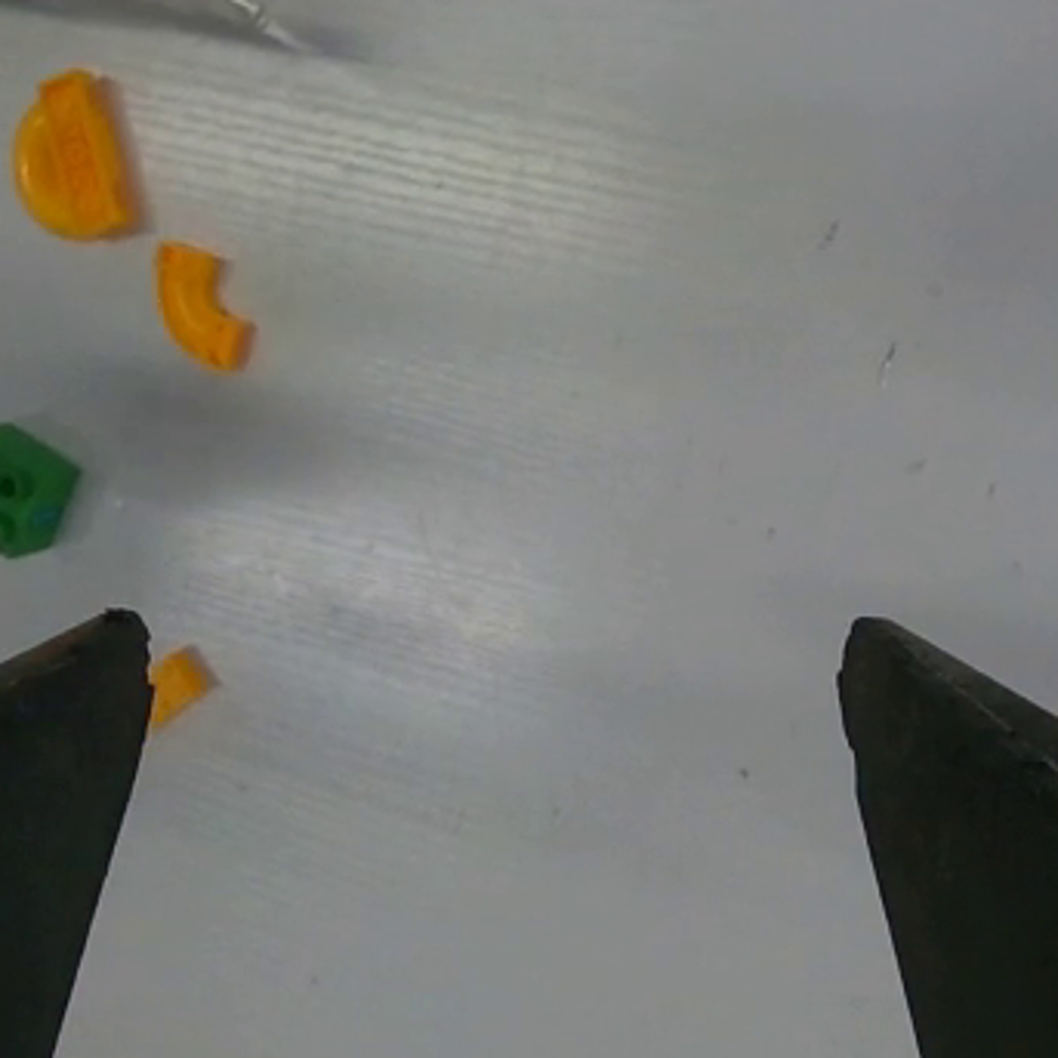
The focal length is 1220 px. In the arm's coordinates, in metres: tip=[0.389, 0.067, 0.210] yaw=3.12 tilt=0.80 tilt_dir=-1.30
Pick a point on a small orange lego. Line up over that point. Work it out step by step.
Small orange lego: at (72, 183)
Spot straight below the gripper: (725, 481)
Gap right in the picture ~ -0.201 m
Gap up in the picture ~ 0.088 m
Picture right, in the arm's axes = (cos(yaw), sin(yaw)) = (cos(3.12), sin(3.12)) = (-1.000, 0.022)
Picture up, in the arm's axes = (-sin(yaw), cos(yaw)) = (-0.022, -1.000)
Move = gap right * picture right + gap up * picture up = -0.201 * (-1.000, 0.022) + 0.088 * (-0.022, -1.000) = (0.199, -0.092) m
New position = tip + move = (0.389, 0.067) + (0.199, -0.092) = (0.588, -0.025) m
Length of the move = sqrt(0.199**2 + (-0.092)**2) = 0.219 m
Lined up before the move (within 0.02 m)? 0.219 >= 0.02, so no
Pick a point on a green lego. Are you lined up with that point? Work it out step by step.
Green lego: at (10, 485)
Spot straight below the gripper: (725, 481)
Gap right in the picture ~ -0.223 m
Gap up in the picture ~ -0.007 m
Picture right, in the arm's axes = (cos(yaw), sin(yaw)) = (cos(3.12), sin(3.12)) = (-1.000, 0.022)
Picture up, in the arm's axes = (-sin(yaw), cos(yaw)) = (-0.022, -1.000)
Move = gap right * picture right + gap up * picture up = -0.223 * (-1.000, 0.022) + (-0.007) * (-0.022, -1.000) = (0.223, 0.002) m
New position = tip + move = (0.389, 0.067) + (0.223, 0.002) = (0.612, 0.069) m
Length of the move = sqrt(0.223**2 + 0.002**2) = 0.223 m
Lined up (within 0.02 m)? 0.223 >= 0.02, so no
